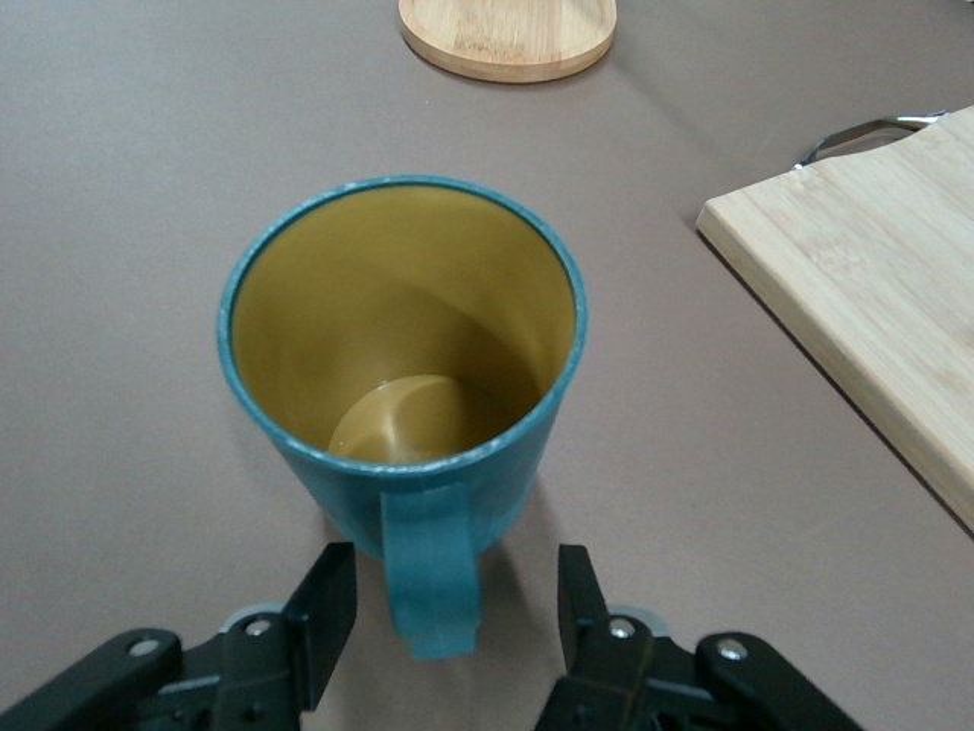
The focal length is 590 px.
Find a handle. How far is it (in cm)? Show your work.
Position in the image: (428, 544)
Edge pixels: (387, 578), (475, 568)
Span in the image = √((475 − 387)² + (578 − 568)²) = 89 px
True span ≈ 1.7 cm
Depth = focal length × true span ÷ span in the image = 590 × 1.7 ÷ 89 = 11.3 cm
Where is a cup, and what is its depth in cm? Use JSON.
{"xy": [401, 328], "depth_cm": 20.2}
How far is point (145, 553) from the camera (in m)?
0.195
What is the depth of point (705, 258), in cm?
27.7
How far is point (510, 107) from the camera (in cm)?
33.2
